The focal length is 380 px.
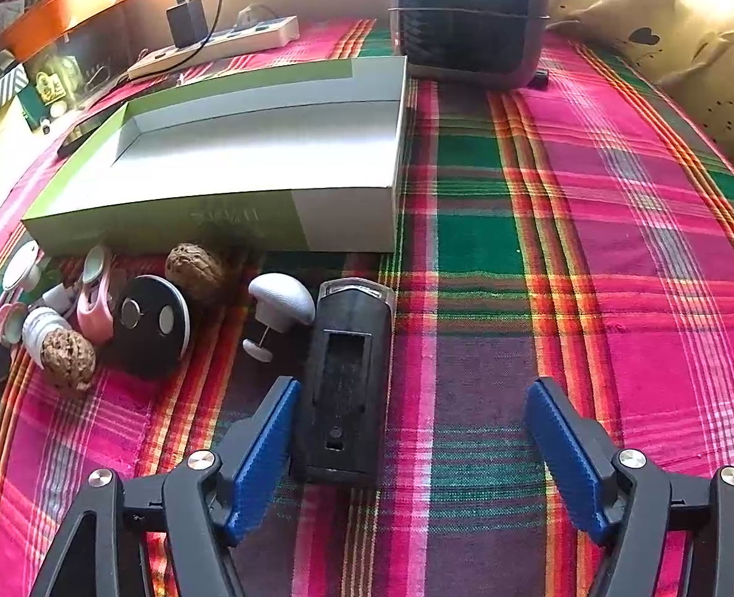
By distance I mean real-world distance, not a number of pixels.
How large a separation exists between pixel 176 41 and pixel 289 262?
0.466m

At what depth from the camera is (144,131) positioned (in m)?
0.269

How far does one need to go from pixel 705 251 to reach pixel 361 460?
199 mm

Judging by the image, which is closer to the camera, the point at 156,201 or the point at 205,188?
the point at 156,201

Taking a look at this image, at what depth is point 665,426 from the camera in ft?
0.327

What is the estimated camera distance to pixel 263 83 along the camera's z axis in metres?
0.235

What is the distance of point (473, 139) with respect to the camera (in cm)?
20.9

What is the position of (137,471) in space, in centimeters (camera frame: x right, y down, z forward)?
(-8.9, 6.5, 11.4)

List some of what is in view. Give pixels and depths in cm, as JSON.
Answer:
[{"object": "white knob", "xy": [283, 304], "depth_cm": 12.4}, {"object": "open green box", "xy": [391, 162], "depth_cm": 13.9}, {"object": "dark fan heater", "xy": [471, 8], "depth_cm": 19.9}, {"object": "black disc", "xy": [151, 325], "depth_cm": 13.0}]

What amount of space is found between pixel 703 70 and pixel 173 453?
63.9 centimetres

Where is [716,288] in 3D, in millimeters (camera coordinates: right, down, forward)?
(170, -3, 127)

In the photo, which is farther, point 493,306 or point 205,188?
point 205,188

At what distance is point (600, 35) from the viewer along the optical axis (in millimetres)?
347

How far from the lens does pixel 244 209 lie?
144 mm

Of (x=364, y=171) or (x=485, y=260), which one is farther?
(x=364, y=171)

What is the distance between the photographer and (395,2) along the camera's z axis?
0.218m

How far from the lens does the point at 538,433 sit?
0.326ft

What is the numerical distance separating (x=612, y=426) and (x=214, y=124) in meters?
0.307
